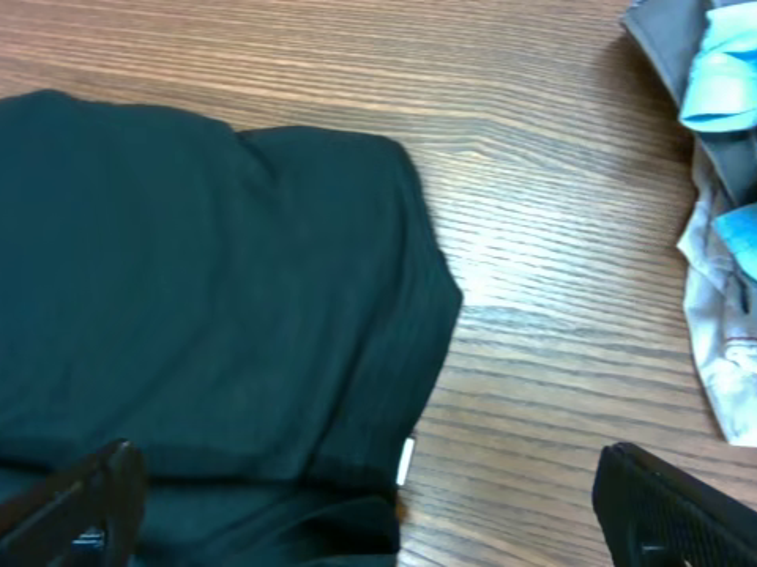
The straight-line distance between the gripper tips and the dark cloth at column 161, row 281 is 256mm.
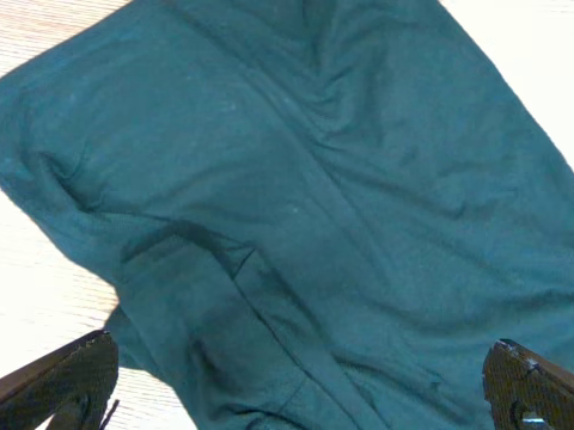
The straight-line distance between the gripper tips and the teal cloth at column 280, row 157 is 257mm.
